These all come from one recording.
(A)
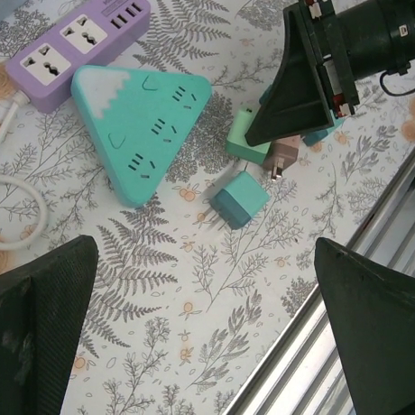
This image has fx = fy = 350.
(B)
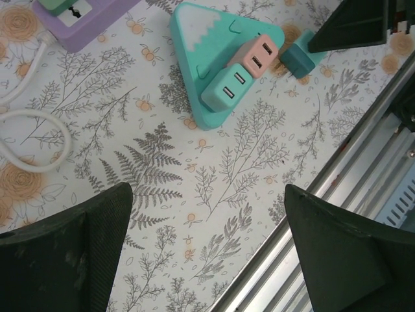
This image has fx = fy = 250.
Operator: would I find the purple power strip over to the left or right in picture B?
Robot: left
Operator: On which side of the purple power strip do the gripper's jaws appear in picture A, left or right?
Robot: right
